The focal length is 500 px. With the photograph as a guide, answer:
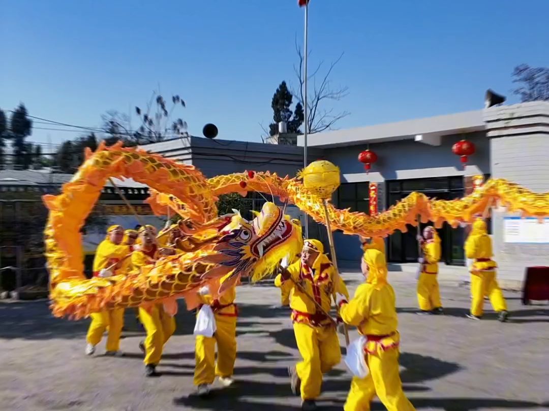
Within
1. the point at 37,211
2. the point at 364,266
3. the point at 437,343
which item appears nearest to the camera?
the point at 364,266

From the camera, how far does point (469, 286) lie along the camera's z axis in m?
12.1

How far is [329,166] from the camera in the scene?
5.32m

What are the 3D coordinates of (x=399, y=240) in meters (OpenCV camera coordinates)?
(3.96, 1.12, 15.77)

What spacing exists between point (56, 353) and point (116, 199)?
7.45 m

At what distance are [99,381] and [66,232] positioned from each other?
1903 mm

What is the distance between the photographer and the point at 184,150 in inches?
566

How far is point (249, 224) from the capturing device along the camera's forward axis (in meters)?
4.61

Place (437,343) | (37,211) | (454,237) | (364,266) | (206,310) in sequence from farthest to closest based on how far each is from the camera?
1. (454,237)
2. (37,211)
3. (437,343)
4. (206,310)
5. (364,266)

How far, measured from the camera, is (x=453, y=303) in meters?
10.1

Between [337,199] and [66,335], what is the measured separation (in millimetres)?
11108

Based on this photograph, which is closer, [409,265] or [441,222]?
[441,222]

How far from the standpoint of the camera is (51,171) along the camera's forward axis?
15.3m

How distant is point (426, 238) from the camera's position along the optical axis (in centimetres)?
906

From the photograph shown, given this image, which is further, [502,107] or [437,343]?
[502,107]

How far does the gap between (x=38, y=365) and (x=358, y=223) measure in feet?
16.2

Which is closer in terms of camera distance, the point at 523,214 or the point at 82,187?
the point at 82,187

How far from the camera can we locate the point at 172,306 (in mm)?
4266

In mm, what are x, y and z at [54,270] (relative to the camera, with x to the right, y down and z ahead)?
(-2006, 595, 4539)

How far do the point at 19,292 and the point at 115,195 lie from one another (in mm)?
3999

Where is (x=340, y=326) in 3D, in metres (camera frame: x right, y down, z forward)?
(0.64, 1.17, 4.79)

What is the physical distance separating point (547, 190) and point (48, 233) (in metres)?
10.3

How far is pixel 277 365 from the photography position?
604 centimetres
